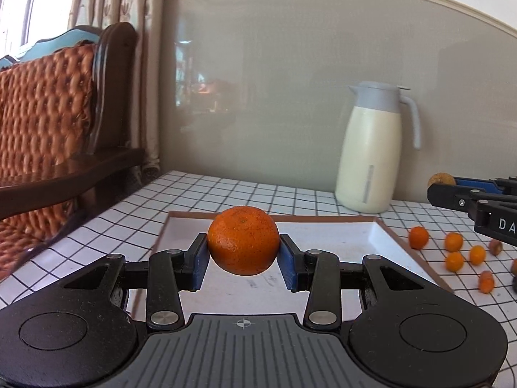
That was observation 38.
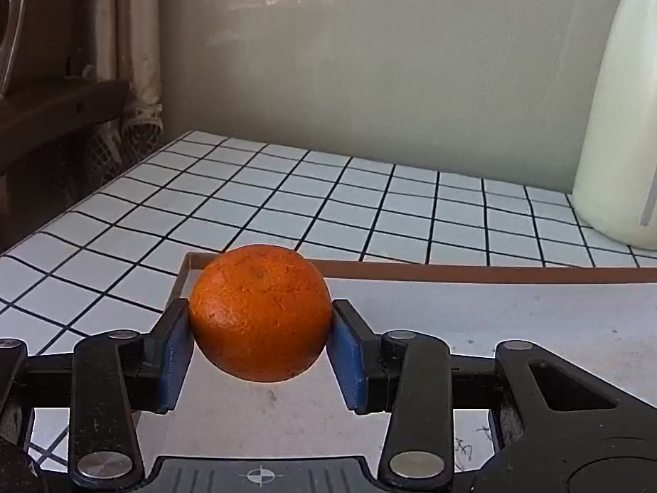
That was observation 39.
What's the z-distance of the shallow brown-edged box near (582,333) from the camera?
Maybe 0.285 m.
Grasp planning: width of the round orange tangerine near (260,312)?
Probably around 0.037 m.
